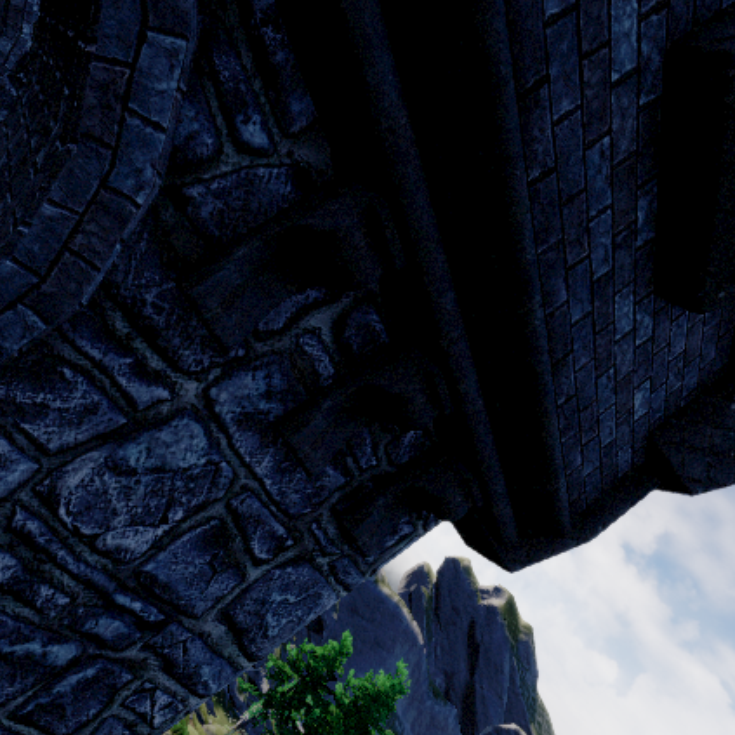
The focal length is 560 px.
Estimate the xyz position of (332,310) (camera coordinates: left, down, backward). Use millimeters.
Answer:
(181, -288, -2720)

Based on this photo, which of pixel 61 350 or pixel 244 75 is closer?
pixel 244 75

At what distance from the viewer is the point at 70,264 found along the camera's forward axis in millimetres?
1878

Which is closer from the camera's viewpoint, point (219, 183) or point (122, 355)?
point (219, 183)

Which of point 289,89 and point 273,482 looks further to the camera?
point 273,482

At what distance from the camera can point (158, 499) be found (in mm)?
2767

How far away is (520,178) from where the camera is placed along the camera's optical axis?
85.0 inches

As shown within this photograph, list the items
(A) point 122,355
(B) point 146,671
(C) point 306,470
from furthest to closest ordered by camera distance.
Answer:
(B) point 146,671, (C) point 306,470, (A) point 122,355

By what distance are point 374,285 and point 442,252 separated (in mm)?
522

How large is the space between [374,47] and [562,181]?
1058mm

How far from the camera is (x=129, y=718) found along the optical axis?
11.8ft

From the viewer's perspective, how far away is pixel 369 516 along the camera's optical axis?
3.53 m

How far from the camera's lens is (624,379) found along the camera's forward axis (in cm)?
358

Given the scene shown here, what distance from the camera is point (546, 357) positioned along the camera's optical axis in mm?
2893

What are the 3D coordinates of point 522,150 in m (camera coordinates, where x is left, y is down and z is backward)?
(-0.58, -0.83, -2.12)

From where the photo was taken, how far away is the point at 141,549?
9.46 feet

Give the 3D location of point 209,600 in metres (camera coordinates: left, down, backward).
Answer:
(0.97, 1.41, -3.39)

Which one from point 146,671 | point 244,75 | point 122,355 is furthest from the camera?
point 146,671

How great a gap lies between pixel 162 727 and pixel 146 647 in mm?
951

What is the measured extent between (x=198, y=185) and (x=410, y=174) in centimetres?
81

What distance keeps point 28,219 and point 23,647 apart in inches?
90.3

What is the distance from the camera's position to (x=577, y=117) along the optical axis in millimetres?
2234

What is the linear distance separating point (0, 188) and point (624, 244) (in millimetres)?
2947
